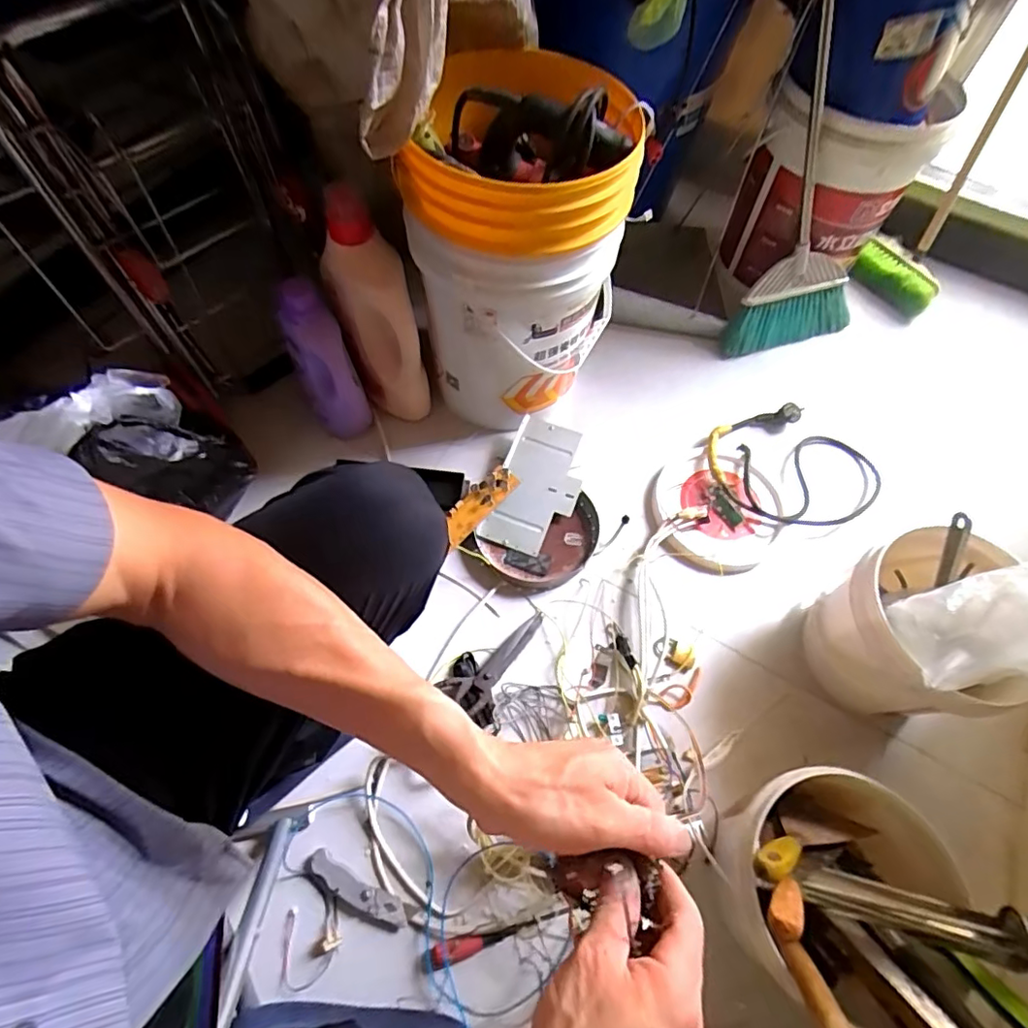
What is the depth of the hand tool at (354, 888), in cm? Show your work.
Edge pixels: (305, 861), (405, 926)
Actual span across the view ≈ 14.3 cm
Apparent span = sqrt((405 - 305)^2 + (926 - 861)^2) = 119 px
Focal length ≈ 570 px
Depth = focal length * actual span / apparent span = 570 * 14.3 / 119 = 68.5 cm
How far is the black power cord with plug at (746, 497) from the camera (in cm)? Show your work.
Edge pixels: (708, 469), (877, 469)
Actual span across the view ≈ 29.6 cm
Apparent span = 877 - 708 = 169 px
Depth = focal length * actual span / apparent span = 570 * 29.6 / 169 = 99.8 cm
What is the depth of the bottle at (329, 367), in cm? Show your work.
Edge pixels: (289, 278), (352, 436)
Actual span across the view ≈ 26.8 cm
Apparent span = sqrt((352 - 289)^2 + (436 - 278)^2) = 170 px
Depth = focal length * actual span / apparent span = 570 * 26.8 / 170 = 89.9 cm
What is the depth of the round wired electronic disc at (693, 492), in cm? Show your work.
Edge pixels: (649, 506), (781, 506)
Actual span across the view ≈ 22.0 cm
Apparent span = 781 - 649 = 132 px
Depth = focal length * actual span / apparent span = 570 * 22.0 / 132 = 95.0 cm
